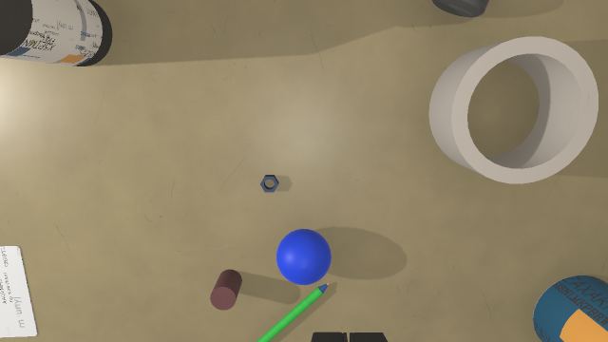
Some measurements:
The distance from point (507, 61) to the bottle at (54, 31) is 31 centimeters.
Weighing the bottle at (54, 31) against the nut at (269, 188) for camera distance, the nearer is the bottle.
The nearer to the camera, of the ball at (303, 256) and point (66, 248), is the ball at (303, 256).
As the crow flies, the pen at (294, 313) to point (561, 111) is 26 centimeters.
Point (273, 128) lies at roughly 31 centimeters from the camera.
